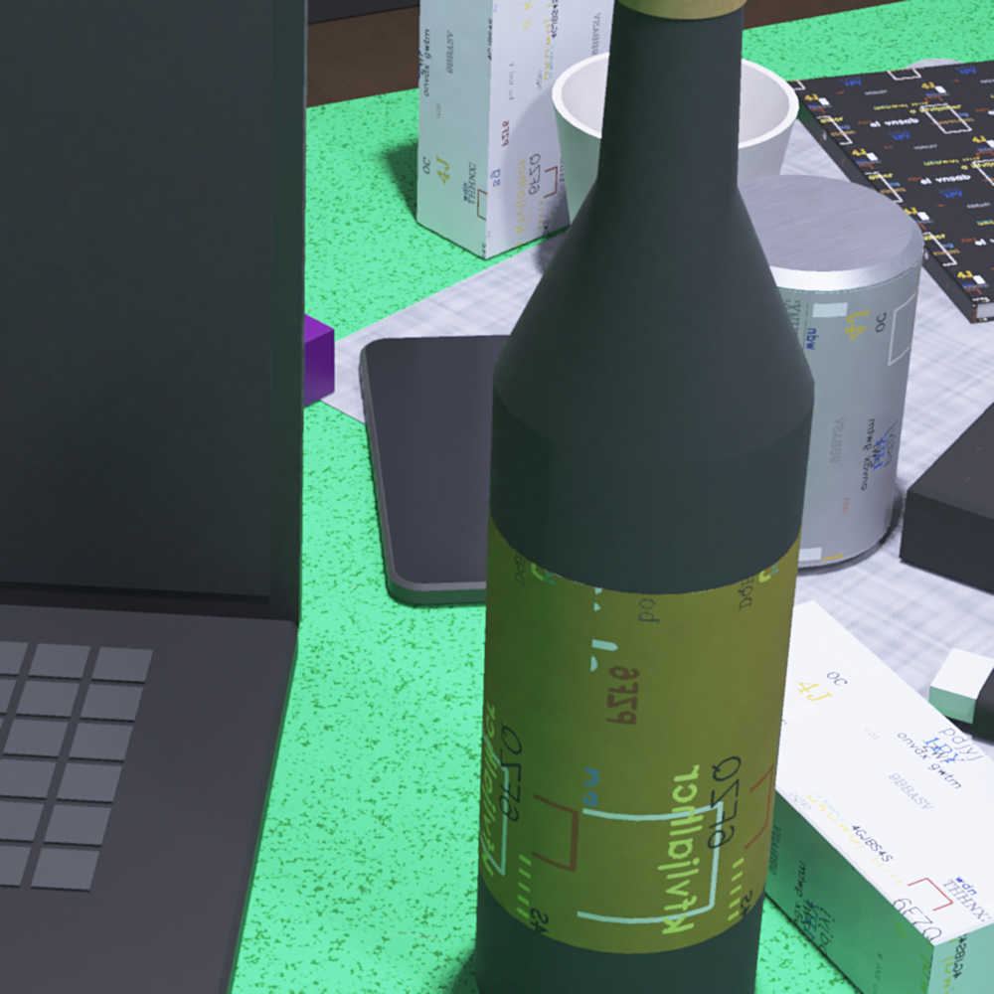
From the camera's point of view, is the spot at pixel 471,606 or the spot at pixel 510,691 farther away? Answer: the spot at pixel 471,606
Estimate depth: the spot at pixel 963,104. Answer: about 124.3 centimetres
What's the z-distance of the spot at pixel 859,884 from the camera? Answer: about 78.2 centimetres
Say how far the spot at pixel 510,691 is from the spot at pixel 963,104. Answer: about 59.3 centimetres
Roughly how far is the spot at pixel 341,695 from the spot at pixel 756,187 in the actual scene? Answer: about 21.2 centimetres
